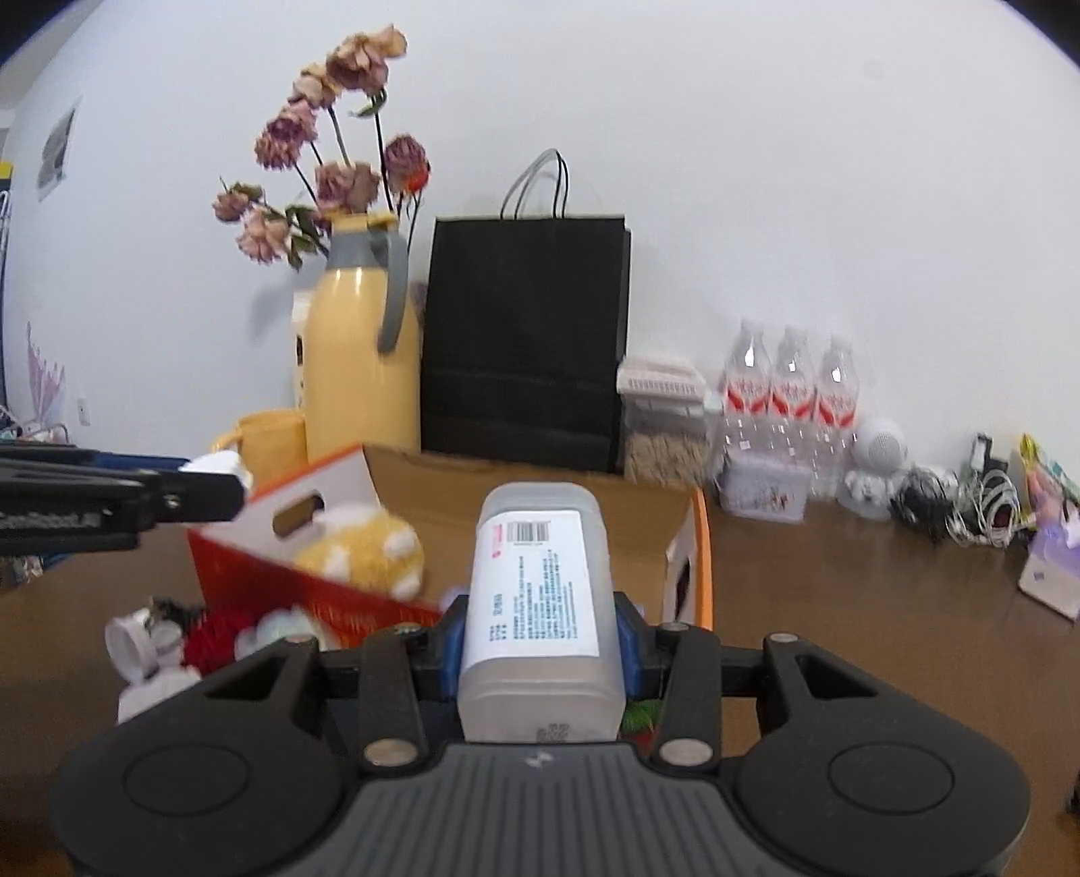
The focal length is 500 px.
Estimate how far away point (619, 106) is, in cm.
55.7
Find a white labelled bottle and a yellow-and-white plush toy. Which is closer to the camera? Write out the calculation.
White labelled bottle: at (541, 662), depth: about 9.8 cm
Yellow-and-white plush toy: at (369, 549), depth: about 32.0 cm
Depths: 9.8 < 32.0
Answer: white labelled bottle
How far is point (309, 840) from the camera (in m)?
0.038
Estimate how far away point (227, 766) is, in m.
0.046
